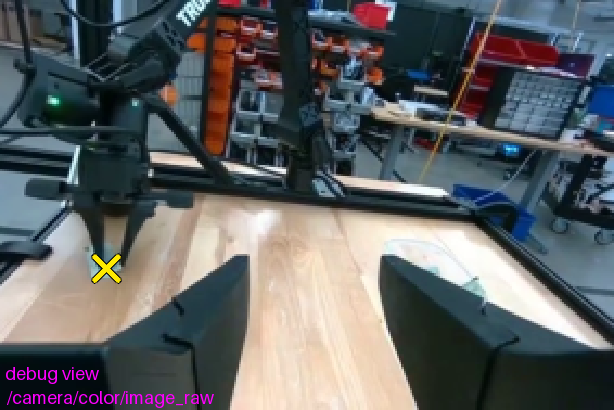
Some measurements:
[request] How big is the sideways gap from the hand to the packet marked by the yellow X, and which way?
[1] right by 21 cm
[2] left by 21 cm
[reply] [2] left by 21 cm
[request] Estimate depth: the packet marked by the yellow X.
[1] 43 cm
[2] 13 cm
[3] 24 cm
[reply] [1] 43 cm
